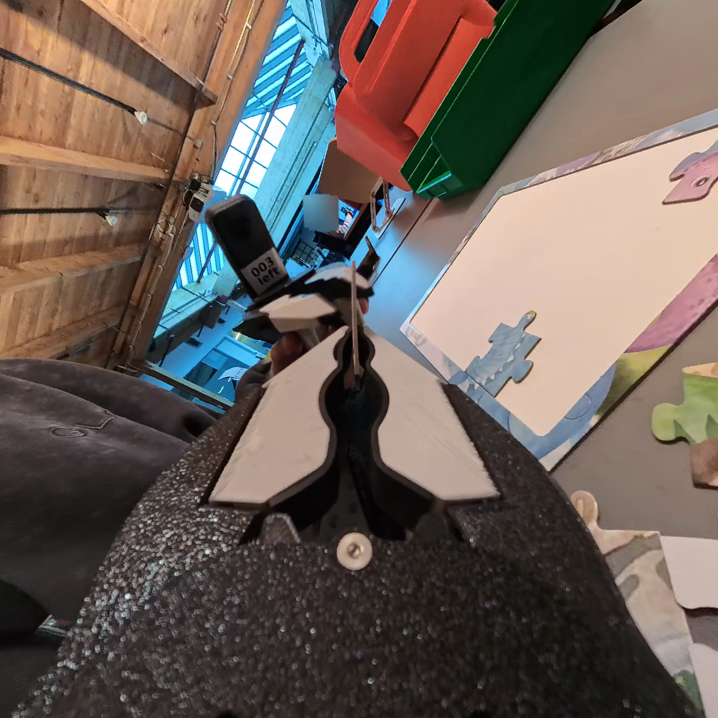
Q: Which is closer to where the photo was taken from, the spot at column 695, row 10 or the spot at column 695, row 539?
A: The spot at column 695, row 539.
Q: how far is the spot at column 695, row 539 from the spot at column 91, row 531 in real life
Give it in metres.
A: 0.318 m.
Q: How far is the spot at column 548, row 186 from me, looking through this camera in metres?
A: 0.283 m.
Q: Compare the depth of the spot at column 367, row 320 and the spot at column 91, row 531. Which is farther?
A: The spot at column 367, row 320.
Q: Can you tell how far the spot at column 30, row 314 is from the camera in metres?
A: 3.499 m.
Q: From this vantage point, how far off is the spot at column 496, row 221 in metres?
A: 0.340 m.
